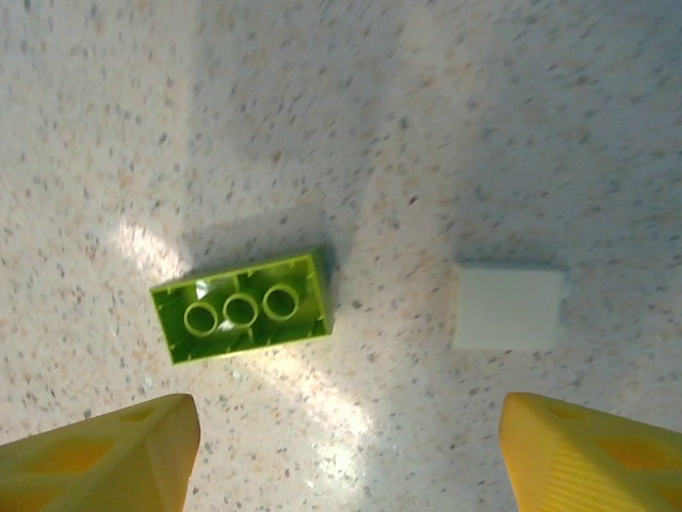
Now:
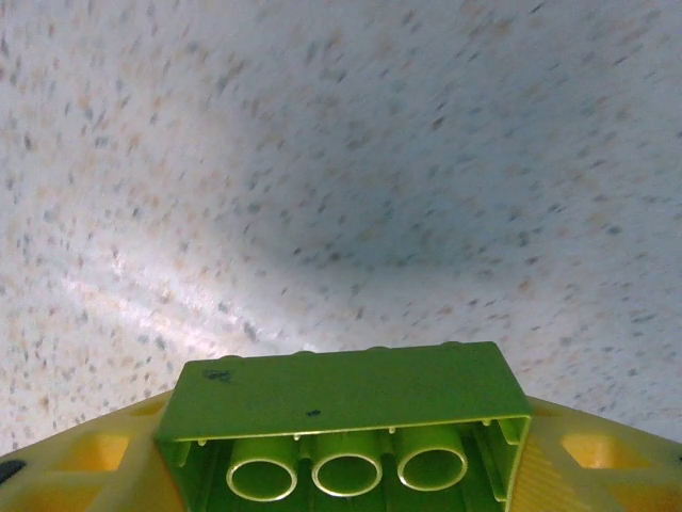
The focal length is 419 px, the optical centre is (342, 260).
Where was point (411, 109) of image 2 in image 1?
out of view
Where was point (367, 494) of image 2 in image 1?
moved
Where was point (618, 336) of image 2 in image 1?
out of view
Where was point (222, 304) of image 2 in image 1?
[471, 100]
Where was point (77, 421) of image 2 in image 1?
[295, 184]
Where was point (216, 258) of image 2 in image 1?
[483, 57]
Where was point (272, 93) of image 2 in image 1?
out of view
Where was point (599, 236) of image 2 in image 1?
out of view
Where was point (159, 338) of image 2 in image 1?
[404, 118]
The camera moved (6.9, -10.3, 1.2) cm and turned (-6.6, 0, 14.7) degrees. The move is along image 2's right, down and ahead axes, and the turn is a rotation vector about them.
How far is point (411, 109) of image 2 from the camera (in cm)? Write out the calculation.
Match in image 1: out of view, so can't triangulate
Depth ≈ 11.8 cm
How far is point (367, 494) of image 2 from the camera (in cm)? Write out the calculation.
Match in image 1: it moved, so can't triangulate
Depth ≈ 8.4 cm
